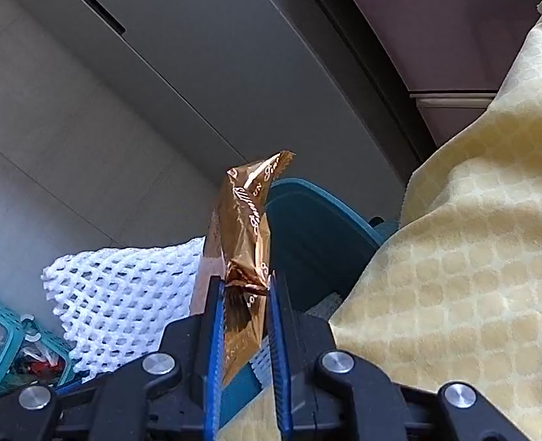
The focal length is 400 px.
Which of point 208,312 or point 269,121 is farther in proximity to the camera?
point 269,121

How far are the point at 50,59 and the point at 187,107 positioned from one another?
562mm

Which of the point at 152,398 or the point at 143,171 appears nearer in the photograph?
the point at 152,398

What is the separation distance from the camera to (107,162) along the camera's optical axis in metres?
1.313

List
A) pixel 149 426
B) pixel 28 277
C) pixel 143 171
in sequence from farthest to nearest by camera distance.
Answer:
pixel 143 171
pixel 28 277
pixel 149 426

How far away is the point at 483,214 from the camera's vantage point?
15.2 centimetres

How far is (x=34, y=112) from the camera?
3.692ft

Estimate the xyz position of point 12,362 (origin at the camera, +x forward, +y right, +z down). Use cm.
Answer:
(103.2, -81.6, 47.5)

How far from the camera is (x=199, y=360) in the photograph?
84mm

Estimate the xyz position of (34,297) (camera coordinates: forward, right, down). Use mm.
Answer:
(1228, -830, 290)

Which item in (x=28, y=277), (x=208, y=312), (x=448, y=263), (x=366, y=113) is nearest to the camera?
(x=208, y=312)

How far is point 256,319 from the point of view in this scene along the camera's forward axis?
12.7 centimetres

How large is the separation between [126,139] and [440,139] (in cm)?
105.3

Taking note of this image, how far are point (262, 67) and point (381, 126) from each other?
0.802 feet

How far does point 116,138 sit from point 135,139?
0.068 meters

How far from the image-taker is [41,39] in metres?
1.075

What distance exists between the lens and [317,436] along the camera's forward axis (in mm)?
68

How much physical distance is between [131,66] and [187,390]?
3.525 ft

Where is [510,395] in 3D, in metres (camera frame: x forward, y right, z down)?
(0.110, 0.082, 0.061)

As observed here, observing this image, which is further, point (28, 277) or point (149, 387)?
point (28, 277)

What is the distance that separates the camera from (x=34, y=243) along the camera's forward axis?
120.2cm

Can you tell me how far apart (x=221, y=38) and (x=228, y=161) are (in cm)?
60.1

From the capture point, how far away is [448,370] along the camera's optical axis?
129 millimetres
